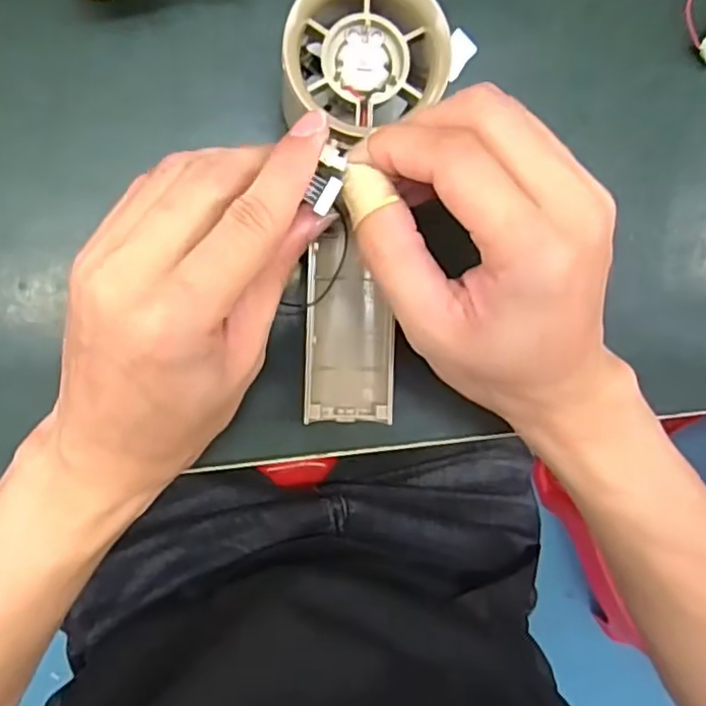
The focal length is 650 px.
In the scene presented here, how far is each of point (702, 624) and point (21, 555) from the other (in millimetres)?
273

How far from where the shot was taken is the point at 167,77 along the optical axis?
0.266 metres

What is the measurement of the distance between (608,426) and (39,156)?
0.808 feet

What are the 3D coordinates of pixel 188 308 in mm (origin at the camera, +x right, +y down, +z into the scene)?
(-47, -13, 186)

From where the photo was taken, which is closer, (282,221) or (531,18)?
(282,221)

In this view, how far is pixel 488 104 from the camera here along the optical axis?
194 millimetres

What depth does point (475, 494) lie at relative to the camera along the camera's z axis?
0.497 m

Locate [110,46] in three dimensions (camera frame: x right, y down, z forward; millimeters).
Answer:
(-97, -123, 259)

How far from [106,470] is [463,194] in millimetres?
147

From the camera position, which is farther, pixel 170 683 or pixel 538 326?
pixel 170 683

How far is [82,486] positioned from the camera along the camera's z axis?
0.225 metres

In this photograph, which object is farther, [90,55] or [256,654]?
[256,654]

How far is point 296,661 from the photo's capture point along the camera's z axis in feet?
1.114

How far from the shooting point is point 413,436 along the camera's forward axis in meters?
0.290

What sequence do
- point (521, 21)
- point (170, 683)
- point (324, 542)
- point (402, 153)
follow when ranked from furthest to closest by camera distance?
1. point (324, 542)
2. point (170, 683)
3. point (521, 21)
4. point (402, 153)

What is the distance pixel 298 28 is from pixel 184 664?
29.6 cm

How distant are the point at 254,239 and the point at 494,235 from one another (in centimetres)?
7.1

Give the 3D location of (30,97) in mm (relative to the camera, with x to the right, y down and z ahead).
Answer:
(-128, -102, 256)

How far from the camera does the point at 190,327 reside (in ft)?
0.619

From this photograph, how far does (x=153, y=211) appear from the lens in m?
0.196

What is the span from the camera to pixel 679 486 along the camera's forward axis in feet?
0.881

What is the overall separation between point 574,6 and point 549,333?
0.170m

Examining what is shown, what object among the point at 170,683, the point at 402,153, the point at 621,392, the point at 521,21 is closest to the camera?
the point at 402,153
